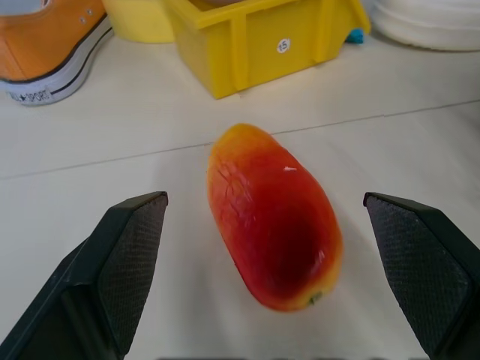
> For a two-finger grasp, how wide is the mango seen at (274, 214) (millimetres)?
Around 55 millimeters, I'd say.
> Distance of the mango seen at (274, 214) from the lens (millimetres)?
Its depth is about 134 millimeters.
